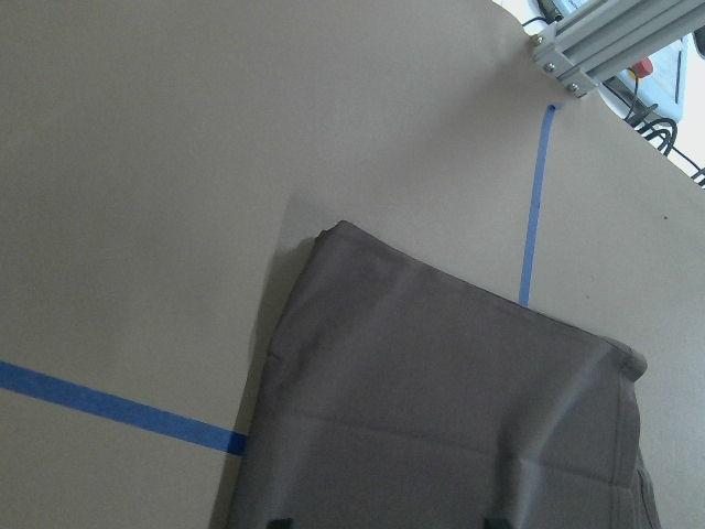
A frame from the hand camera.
point (602, 410) depth estimate:
16.1 inches.
sensor-to-point (164, 368) distance:
9.7 inches.
viewer distance to point (486, 421):
13.5 inches.
point (421, 272) or point (576, 158) farther away:
Point (576, 158).
estimated depth of point (331, 125):
13.0 inches.
point (386, 92) camera distance:
14.3 inches.
